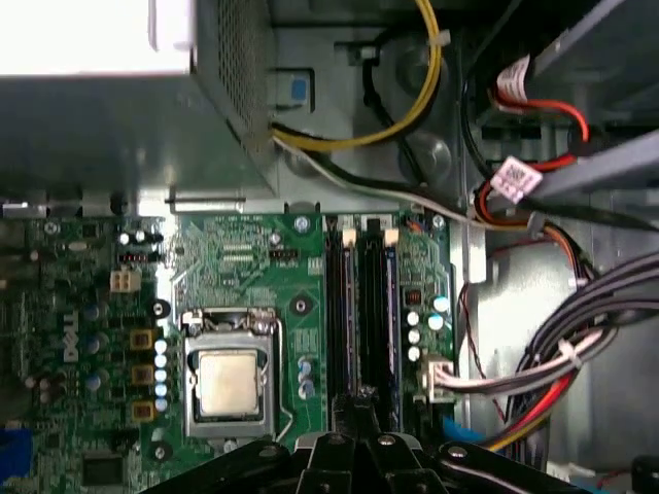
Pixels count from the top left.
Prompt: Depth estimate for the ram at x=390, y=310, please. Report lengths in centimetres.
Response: Its depth is about 19.9 cm.

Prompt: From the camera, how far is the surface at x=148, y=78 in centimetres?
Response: It's roughly 7.8 cm from the lens.

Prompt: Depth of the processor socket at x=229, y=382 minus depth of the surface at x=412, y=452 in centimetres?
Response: By about 10.8 cm.

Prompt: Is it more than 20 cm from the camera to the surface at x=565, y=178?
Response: no

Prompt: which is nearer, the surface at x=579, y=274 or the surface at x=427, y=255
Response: The surface at x=579, y=274 is the nearer one.

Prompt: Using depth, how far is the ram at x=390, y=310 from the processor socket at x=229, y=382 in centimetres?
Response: roughly 9.0 cm

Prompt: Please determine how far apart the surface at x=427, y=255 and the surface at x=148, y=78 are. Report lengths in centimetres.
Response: roughly 16.9 cm

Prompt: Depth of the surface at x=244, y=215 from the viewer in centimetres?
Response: Maybe 21.7 cm.

